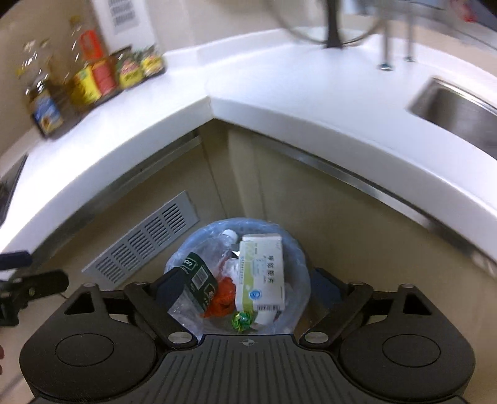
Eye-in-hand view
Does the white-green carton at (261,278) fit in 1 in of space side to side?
No.
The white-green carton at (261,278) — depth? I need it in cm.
37.9 cm.
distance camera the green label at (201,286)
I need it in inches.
14.7 in.
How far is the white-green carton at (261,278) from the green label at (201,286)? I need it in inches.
4.0 in.
